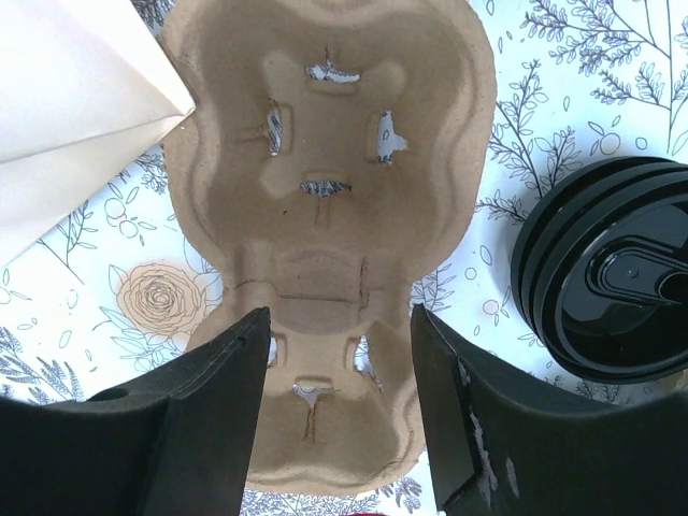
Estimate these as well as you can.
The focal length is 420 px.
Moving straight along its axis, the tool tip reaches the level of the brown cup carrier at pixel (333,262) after 1.8 cm.
